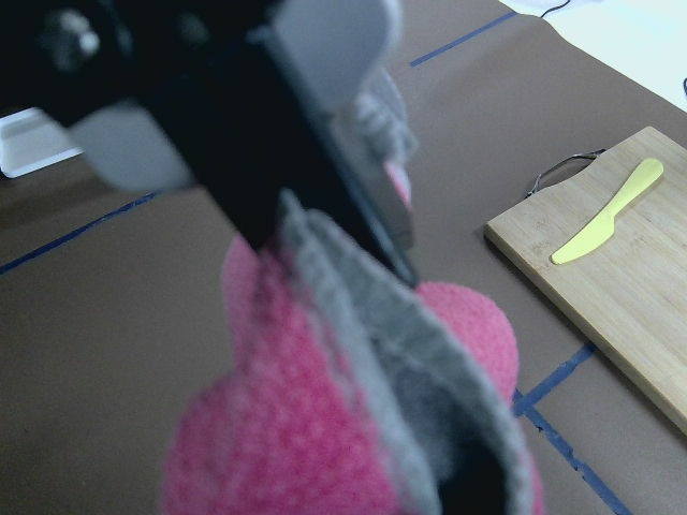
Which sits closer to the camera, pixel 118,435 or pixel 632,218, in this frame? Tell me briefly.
Pixel 118,435, by the look of it.
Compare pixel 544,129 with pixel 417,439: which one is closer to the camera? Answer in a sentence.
Pretty sure it's pixel 417,439.
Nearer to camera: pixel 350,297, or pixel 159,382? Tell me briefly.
Pixel 350,297, by the look of it.
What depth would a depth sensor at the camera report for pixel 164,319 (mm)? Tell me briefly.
Estimated at 462 mm.
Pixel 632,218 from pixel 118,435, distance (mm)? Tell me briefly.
Best guess: 502 mm.
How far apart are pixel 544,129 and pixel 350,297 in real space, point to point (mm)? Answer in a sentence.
It comes to 558 mm.
